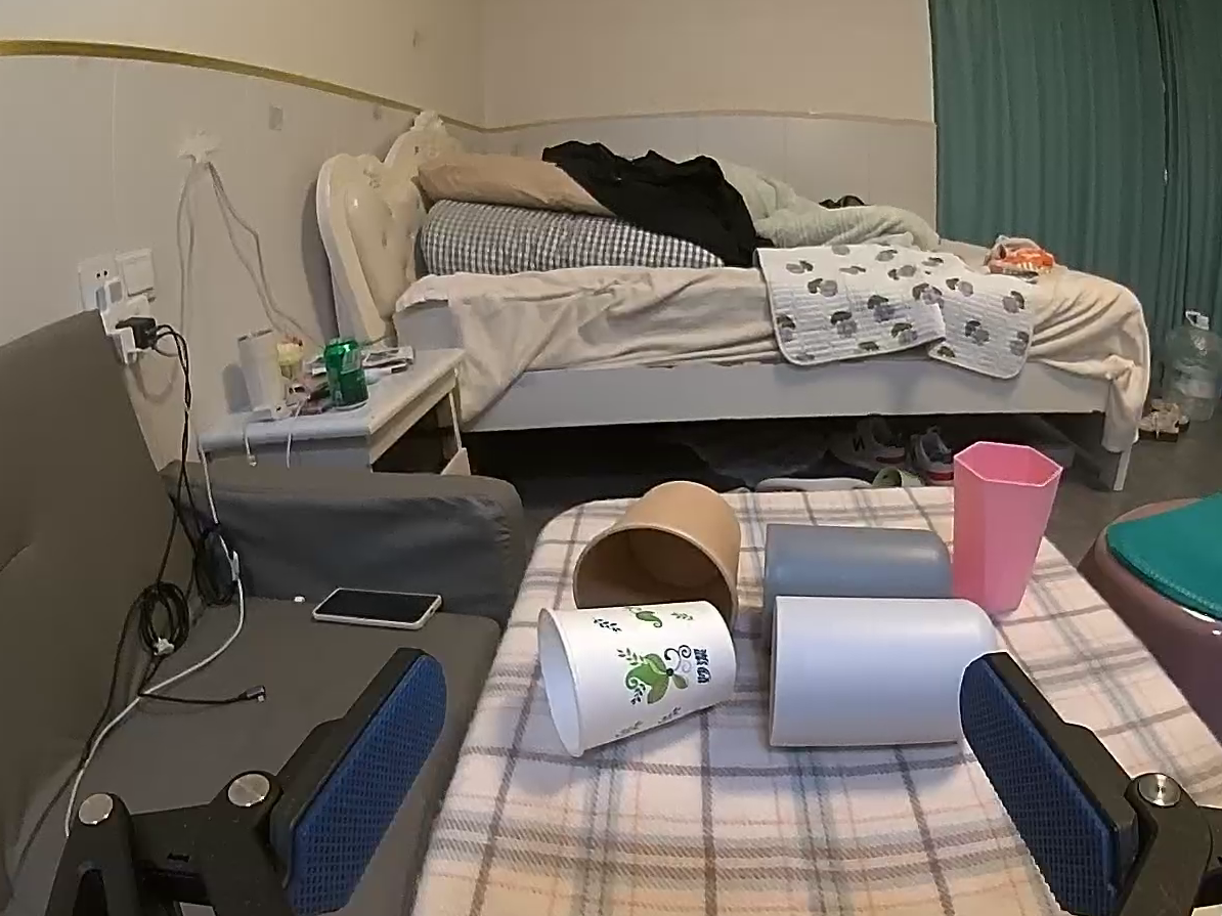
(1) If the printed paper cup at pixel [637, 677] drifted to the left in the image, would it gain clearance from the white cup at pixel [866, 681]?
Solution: Yes
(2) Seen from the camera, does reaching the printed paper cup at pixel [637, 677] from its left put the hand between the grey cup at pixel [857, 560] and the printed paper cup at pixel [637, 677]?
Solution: No
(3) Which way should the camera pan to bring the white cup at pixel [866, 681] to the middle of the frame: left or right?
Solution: Right
